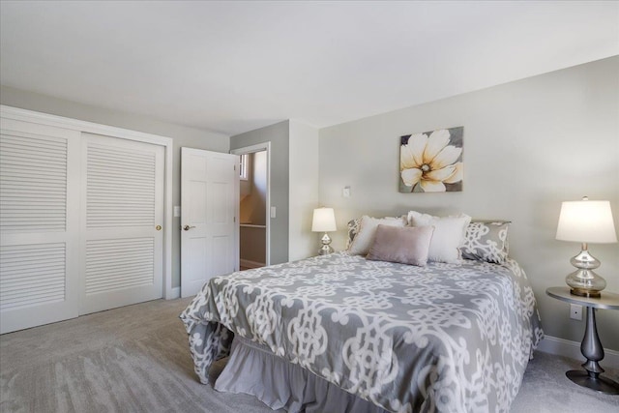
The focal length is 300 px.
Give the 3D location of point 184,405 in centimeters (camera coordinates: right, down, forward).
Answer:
(-71, 114, 172)

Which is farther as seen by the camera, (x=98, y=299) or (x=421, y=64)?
(x=98, y=299)

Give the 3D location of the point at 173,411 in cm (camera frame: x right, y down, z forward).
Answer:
(-75, 114, 167)

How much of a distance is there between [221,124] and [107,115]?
1.24m

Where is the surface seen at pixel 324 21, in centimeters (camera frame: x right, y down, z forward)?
(9, -110, 180)

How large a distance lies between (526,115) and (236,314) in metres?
2.76

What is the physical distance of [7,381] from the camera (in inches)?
77.4

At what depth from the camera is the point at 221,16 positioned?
176 centimetres

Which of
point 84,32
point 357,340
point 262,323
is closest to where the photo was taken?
point 357,340

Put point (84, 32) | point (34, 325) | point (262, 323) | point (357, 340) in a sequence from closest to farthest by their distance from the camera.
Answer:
point (357, 340), point (262, 323), point (84, 32), point (34, 325)

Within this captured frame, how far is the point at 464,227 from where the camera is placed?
2.56m

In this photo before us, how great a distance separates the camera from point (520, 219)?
101 inches

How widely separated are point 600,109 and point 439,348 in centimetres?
241

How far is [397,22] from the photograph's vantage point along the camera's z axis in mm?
1798

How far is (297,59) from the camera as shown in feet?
7.42

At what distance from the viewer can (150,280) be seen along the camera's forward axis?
148 inches

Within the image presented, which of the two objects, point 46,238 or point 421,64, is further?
point 46,238

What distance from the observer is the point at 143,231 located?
12.0 ft

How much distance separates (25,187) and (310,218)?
2.95m

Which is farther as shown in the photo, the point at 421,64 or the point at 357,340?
the point at 421,64

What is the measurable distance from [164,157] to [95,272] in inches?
60.4

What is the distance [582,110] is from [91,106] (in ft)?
15.0

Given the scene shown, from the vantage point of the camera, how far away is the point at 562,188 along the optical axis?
2.37m
